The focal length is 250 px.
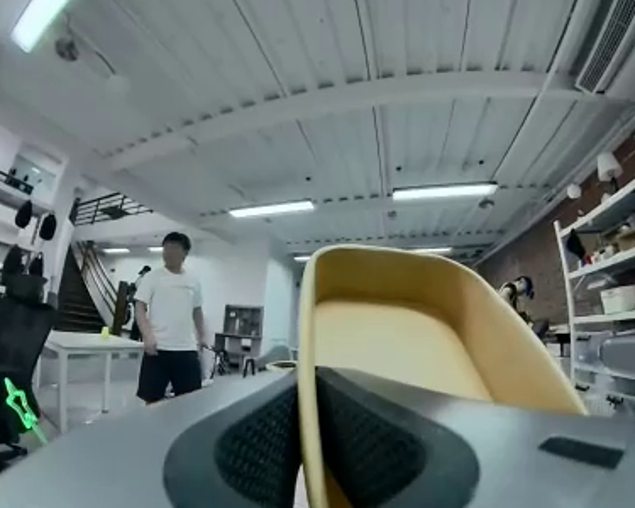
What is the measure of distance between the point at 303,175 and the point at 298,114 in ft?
4.53

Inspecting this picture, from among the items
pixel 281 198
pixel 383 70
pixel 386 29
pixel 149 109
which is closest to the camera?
pixel 386 29

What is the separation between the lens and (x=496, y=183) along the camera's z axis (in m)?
2.59

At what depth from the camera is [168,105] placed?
6.835 feet

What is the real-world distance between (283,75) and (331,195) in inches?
88.17

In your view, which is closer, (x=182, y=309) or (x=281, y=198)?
(x=182, y=309)

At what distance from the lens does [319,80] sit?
6.227 ft

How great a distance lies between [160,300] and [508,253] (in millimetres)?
5828

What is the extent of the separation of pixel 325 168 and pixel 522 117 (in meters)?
2.34

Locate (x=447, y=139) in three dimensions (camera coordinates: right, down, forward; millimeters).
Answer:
(1451, -1259, 2518)

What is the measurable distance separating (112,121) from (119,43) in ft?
3.65

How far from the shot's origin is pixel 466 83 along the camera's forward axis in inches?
64.11

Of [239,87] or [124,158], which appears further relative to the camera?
[124,158]

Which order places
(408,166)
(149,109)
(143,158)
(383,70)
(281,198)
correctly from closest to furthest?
(383,70), (149,109), (143,158), (408,166), (281,198)

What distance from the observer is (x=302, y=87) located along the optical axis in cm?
197.7

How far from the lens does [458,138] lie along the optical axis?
247.2 centimetres

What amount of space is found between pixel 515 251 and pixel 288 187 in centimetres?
442.0

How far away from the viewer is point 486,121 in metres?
2.15

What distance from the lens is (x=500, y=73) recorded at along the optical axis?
1552 millimetres

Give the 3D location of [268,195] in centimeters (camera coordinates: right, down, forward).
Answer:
(-78.5, -93.5, 398.0)

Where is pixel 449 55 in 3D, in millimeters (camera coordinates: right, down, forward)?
(1032, -1532, 1545)

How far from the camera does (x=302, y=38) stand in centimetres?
151.4

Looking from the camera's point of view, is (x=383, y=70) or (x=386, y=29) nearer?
(x=386, y=29)
